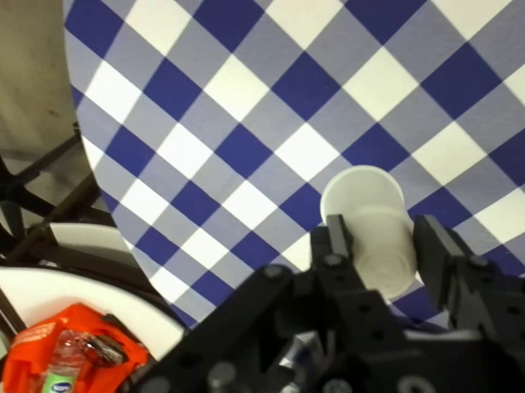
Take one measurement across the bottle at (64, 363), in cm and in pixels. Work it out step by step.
Actual size ~ 7.5 cm
Edge pixels: (50, 359), (80, 369)
Size in pixels = sqrt((80 - 50)**2 + (369 - 359)**2) = 32 px
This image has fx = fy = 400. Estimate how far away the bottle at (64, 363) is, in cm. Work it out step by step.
Depth = focal length * actual size / size in pixels = 400 * 7.5 / 32 = 93.8 cm
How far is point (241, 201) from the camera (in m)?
0.41
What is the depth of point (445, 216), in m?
0.37
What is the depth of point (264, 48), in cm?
32.0
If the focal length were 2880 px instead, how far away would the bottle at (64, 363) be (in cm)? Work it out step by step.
Depth = focal length * actual size / size in pixels = 2880 * 7.5 / 32 = 675.0 cm
